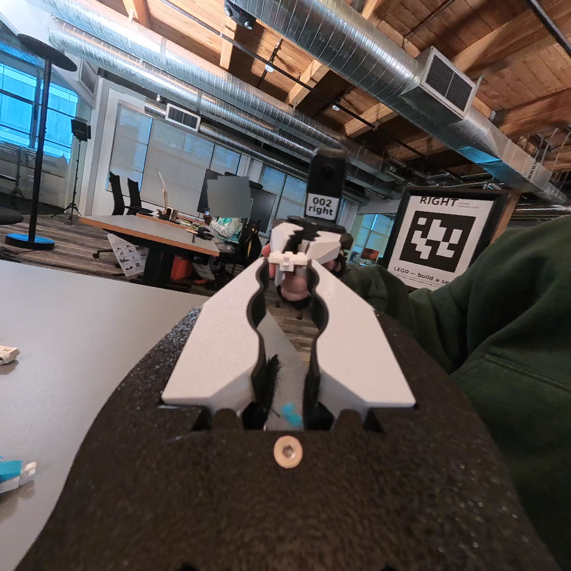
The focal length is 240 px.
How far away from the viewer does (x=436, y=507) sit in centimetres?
4.3

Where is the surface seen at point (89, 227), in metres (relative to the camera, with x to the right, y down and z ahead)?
(-3.781, -1.113, 4.611)

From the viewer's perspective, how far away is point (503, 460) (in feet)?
0.71

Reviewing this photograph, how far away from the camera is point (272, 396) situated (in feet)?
0.86

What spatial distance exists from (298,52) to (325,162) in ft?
14.64

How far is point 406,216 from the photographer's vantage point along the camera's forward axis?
730 millimetres

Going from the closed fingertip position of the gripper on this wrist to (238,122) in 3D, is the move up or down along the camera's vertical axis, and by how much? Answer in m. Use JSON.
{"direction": "up", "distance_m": 3.116}

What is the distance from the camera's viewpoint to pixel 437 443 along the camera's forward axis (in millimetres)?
55

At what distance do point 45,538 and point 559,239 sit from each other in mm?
432

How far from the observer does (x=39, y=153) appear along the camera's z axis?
2.46 metres

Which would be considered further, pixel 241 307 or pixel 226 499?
pixel 241 307

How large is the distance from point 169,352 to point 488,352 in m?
0.34

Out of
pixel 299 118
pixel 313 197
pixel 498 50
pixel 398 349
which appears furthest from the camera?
pixel 299 118

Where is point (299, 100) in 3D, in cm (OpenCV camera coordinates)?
(22.8, -312.0, 403.8)

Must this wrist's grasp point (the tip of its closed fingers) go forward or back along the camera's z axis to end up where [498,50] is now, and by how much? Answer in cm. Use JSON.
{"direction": "forward", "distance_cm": 220.4}

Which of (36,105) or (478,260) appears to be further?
(36,105)

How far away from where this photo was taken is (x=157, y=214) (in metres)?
2.75

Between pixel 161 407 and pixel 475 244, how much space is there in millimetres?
774

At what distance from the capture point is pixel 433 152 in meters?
4.36

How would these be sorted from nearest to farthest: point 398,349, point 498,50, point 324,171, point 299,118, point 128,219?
point 398,349 → point 324,171 → point 128,219 → point 498,50 → point 299,118

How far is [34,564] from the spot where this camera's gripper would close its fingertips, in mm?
135

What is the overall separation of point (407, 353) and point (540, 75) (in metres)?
4.58

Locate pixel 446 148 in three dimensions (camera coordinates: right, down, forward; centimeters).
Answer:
(277.5, -236.5, 412.8)

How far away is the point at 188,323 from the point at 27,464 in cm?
14.4

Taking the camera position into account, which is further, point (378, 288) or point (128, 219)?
point (128, 219)

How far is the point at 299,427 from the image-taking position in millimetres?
231

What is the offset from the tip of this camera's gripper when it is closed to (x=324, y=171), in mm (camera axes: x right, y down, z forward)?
(45, -118, 128)
